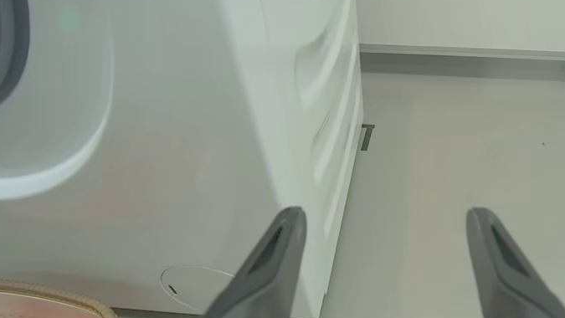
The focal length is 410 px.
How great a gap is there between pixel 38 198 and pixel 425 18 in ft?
2.250

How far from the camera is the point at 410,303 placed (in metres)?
0.483

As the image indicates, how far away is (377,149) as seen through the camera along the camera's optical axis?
28.09 inches

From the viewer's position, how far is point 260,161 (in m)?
0.303

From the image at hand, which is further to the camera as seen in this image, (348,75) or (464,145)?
(464,145)

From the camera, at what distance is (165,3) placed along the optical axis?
0.782 ft

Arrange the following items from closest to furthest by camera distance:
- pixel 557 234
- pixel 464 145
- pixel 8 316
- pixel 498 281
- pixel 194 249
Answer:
1. pixel 498 281
2. pixel 194 249
3. pixel 8 316
4. pixel 557 234
5. pixel 464 145

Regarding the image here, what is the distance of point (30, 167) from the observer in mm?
393

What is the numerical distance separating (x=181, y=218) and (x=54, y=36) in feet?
0.520

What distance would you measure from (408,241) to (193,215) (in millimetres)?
319

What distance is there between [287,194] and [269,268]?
25.7 centimetres

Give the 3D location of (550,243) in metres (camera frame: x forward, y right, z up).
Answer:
(0.507, 0.365, -0.117)

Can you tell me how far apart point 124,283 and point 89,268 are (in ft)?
0.121

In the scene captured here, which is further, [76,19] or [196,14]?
[76,19]

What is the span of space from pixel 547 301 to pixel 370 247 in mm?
505

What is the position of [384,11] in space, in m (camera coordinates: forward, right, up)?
(0.792, 0.195, 0.287)

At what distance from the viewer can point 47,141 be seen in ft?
1.207

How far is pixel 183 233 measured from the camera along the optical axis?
38.4 centimetres

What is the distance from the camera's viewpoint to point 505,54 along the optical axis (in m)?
0.777

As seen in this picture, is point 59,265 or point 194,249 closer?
point 194,249

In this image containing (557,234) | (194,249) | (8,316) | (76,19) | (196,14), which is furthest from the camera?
(557,234)

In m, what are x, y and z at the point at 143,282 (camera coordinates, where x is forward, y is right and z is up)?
(0.463, -0.144, -0.130)

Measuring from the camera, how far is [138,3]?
24.3 cm
